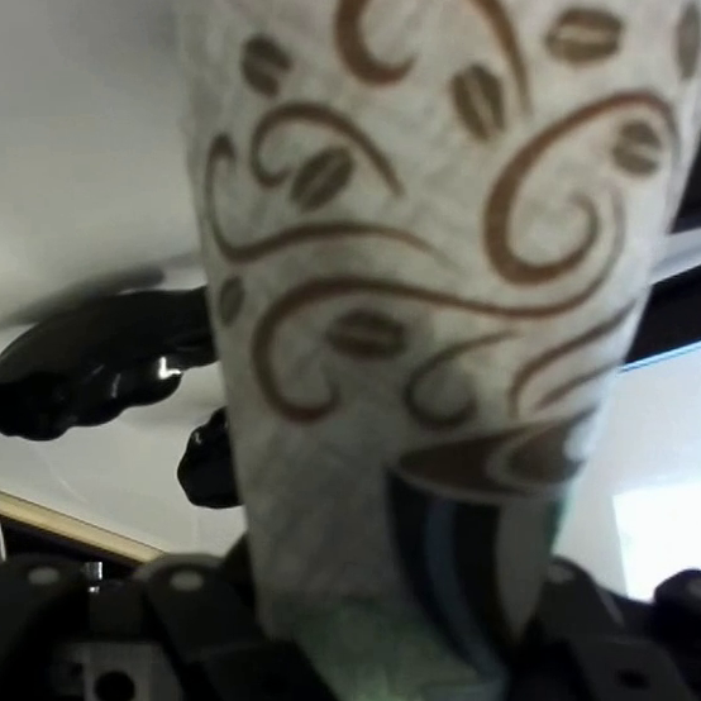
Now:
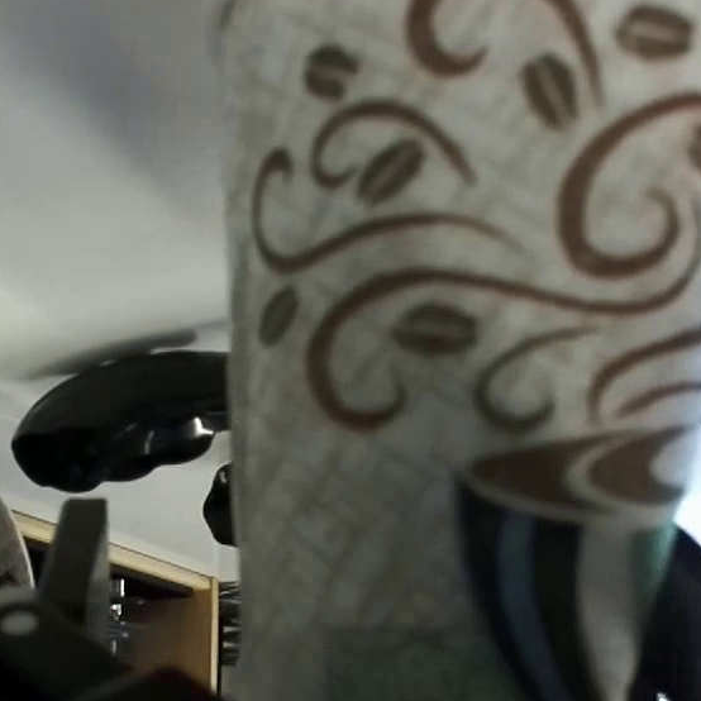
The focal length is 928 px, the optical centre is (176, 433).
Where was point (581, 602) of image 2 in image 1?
moved
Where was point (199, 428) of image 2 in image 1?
[166, 368]
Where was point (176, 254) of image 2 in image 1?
[140, 177]
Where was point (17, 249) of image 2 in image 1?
out of view
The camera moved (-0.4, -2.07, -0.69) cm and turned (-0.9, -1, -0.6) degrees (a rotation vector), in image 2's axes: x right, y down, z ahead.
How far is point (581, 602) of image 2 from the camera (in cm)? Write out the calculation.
Match in image 1: it moved, so can't triangulate
Depth ~ 11.2 cm
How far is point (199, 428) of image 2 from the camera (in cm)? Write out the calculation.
Match in image 1: (166, 368)
Lens distortion: small
Without the rotation = (166, 368) rotated by (0.9, 1, 0.6) degrees = (183, 353)
Disparity in y = 353 - 428 = -75 px
Pixels from centre = 353 - 433 = -80 px
Depth = (focal length * move down - pixels from centre * move ahead) / disparity = (928 * (-2.07) - (-80) * (-0.69)) / (-75) = (-1920.96 - 55.2) / (-75) = -1976.16 / (-75) = 26.3 cm
